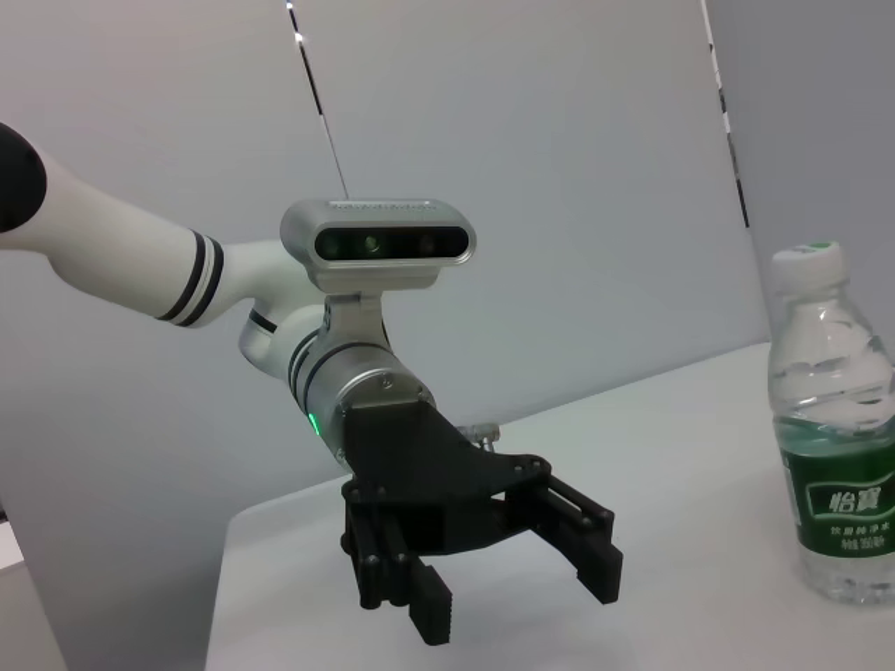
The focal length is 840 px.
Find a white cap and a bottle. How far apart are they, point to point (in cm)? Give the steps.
White cap: at (806, 269), depth ≈ 39.8 cm
Bottle: at (831, 366), depth ≈ 40.0 cm
Offset in the image plane ≈ 4.7 cm
Depth offset = 40.0 - 39.8 = 0.2 cm
Distance = √(offset in the image plane² + depth offset²) = √(4.7² + 0.2²) = 4.7 cm
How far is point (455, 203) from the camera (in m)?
0.849
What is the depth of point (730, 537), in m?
0.534
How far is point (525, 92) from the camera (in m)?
0.844
